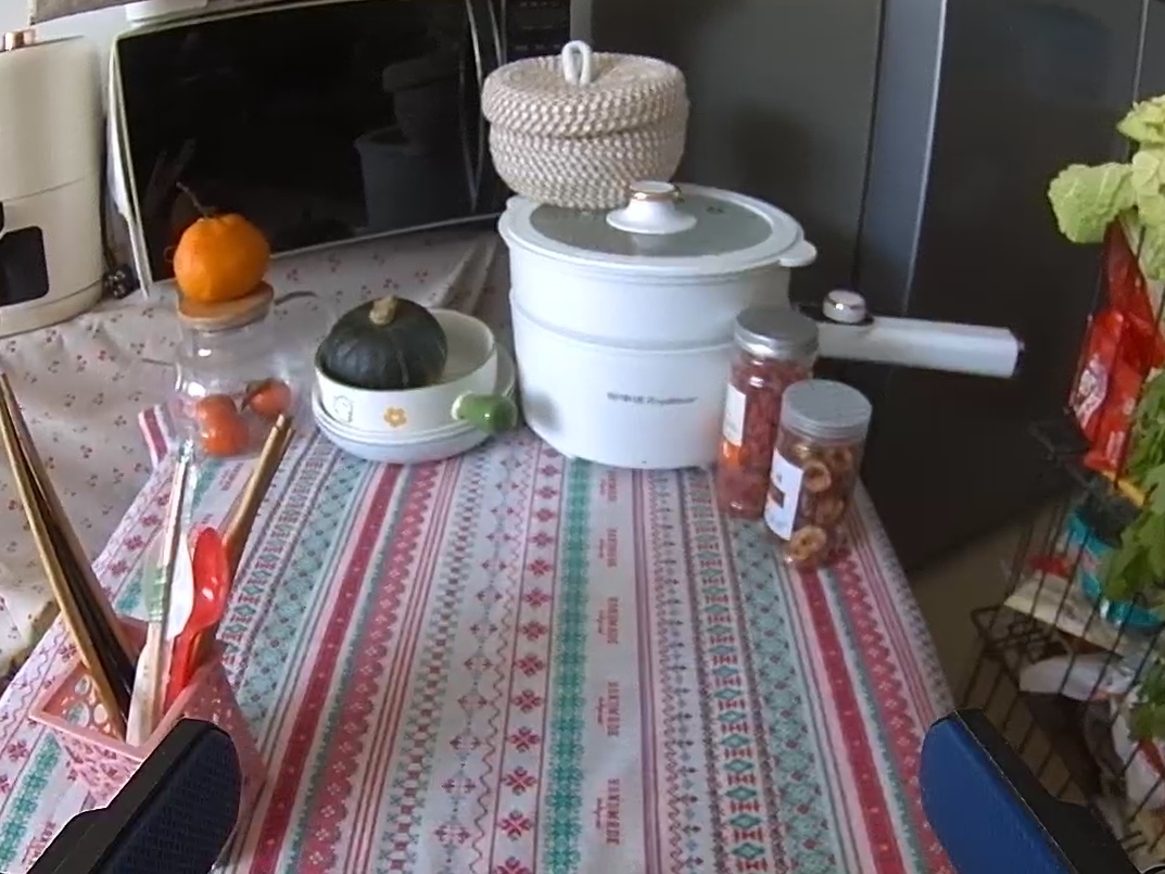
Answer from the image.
Question: How far should the jaws open to grab the squash located at column 385, row 344? Answer in cm.
Answer: 10.2 cm

Question: What is the Euclidean distance between the squash located at column 385, row 344 and the striped cloth located at column 584, row 864? Answer in cm.
Answer: 41.6 cm

